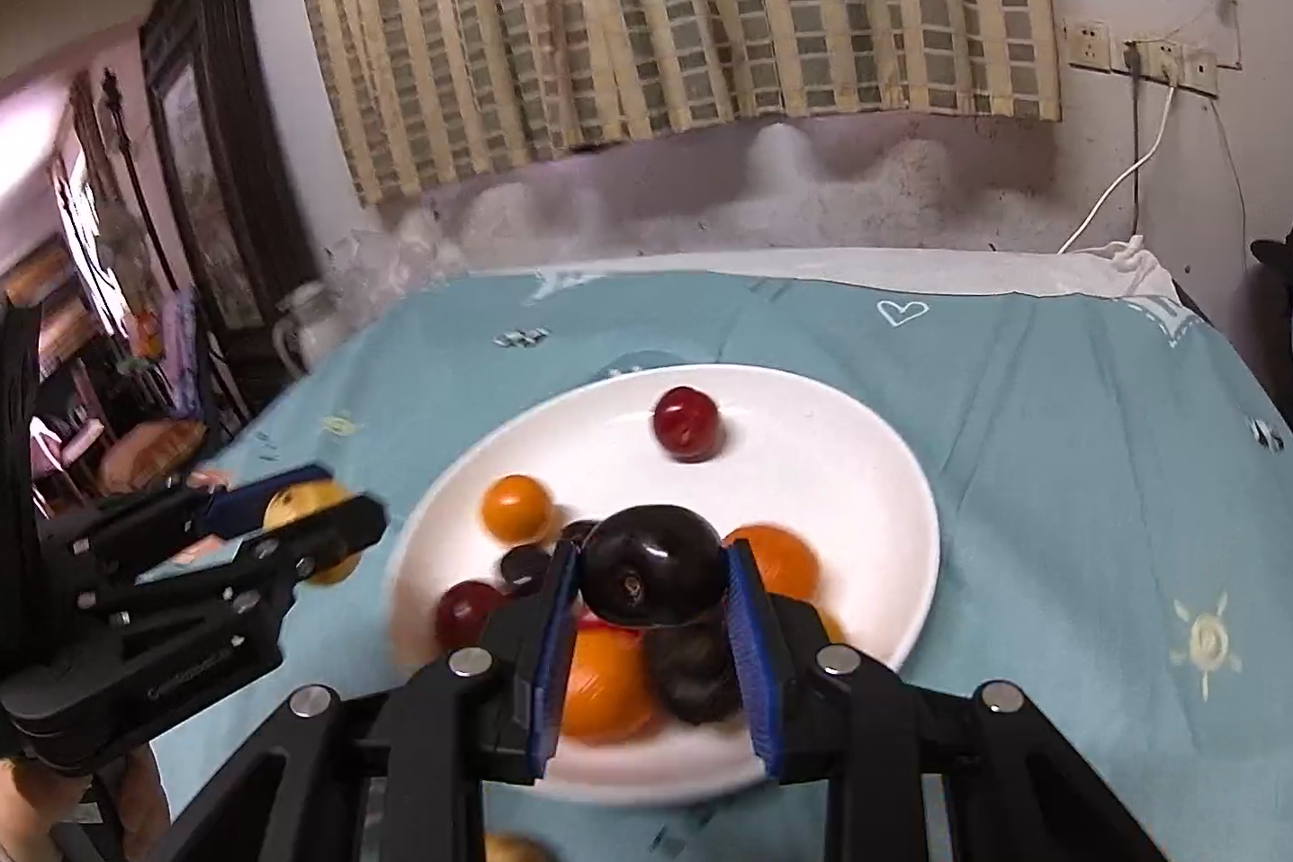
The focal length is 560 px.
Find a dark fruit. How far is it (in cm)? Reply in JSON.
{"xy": [651, 566], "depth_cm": 10.9}
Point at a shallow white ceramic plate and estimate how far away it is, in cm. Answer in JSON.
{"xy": [811, 460], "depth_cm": 28.0}
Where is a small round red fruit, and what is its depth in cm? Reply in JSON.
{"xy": [462, 615], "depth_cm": 20.2}
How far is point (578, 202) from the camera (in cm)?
107.0
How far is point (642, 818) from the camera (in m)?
0.16
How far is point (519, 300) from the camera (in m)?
0.56
